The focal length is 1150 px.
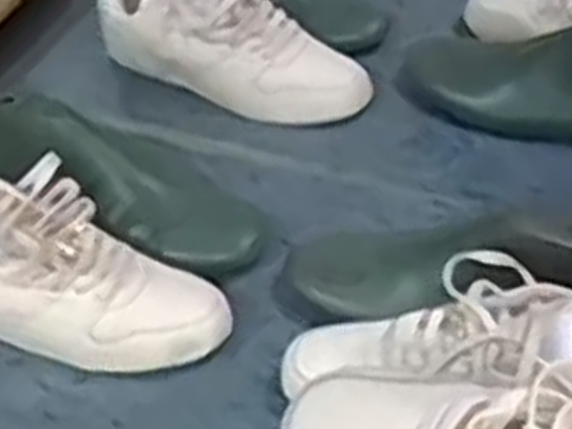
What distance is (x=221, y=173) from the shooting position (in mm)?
1017

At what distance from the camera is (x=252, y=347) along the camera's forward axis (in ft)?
2.87

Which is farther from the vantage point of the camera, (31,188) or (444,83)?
(444,83)

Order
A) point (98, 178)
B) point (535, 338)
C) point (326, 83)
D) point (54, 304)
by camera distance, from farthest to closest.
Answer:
point (326, 83) → point (98, 178) → point (54, 304) → point (535, 338)

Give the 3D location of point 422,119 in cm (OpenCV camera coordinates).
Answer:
(12.6, -8.8, 105.1)

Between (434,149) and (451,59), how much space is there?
108mm

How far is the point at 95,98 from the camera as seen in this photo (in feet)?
3.60

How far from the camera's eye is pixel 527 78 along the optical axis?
39.42 inches

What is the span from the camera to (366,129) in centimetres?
105.1

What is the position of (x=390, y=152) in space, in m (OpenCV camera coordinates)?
(0.094, -0.055, 1.031)

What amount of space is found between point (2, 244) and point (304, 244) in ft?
0.80

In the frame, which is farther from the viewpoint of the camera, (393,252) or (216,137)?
(216,137)

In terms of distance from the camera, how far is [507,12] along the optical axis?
43.51 inches

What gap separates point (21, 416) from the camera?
852mm

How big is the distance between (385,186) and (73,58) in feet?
1.09

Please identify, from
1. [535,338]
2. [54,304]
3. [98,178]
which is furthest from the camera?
[98,178]

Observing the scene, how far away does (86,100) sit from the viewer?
1.10 metres

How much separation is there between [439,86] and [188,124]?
9.44 inches

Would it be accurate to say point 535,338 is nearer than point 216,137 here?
Yes

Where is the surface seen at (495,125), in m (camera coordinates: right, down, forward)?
(0.189, -0.080, 1.026)

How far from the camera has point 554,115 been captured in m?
1.00

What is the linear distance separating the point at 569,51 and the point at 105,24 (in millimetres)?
441

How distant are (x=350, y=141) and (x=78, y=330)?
319 mm
